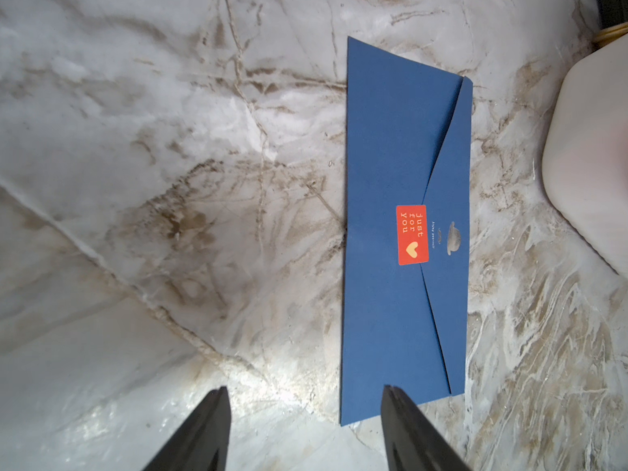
After turning this image 90 degrees to the right, is the navy envelope in the top or bottom half?
(A) top
(B) bottom

(B)

In standard image coordinates, is the x value of the navy envelope less than half the image width?
(A) no
(B) yes

(A)

